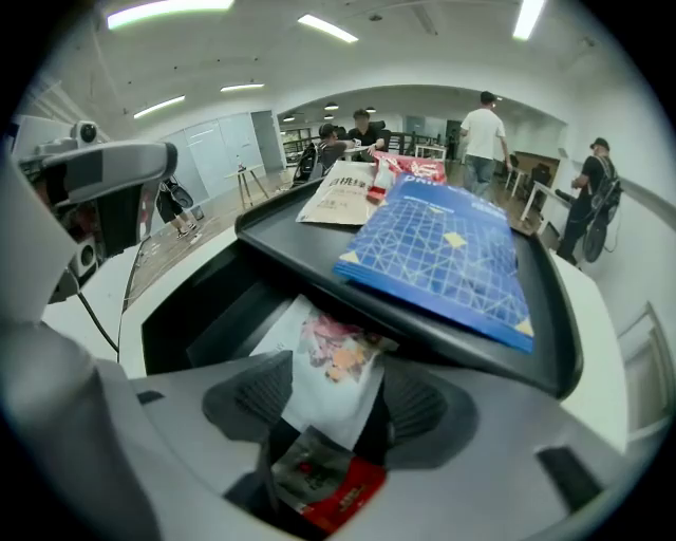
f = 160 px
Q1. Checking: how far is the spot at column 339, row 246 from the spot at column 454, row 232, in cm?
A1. 6.7 cm

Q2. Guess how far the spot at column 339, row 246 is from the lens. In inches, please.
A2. 3.9 in

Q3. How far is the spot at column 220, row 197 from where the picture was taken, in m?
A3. 3.682 m

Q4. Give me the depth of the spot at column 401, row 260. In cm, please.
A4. 6.9 cm

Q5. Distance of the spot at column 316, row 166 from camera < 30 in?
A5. No

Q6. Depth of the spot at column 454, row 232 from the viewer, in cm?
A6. 7.3 cm

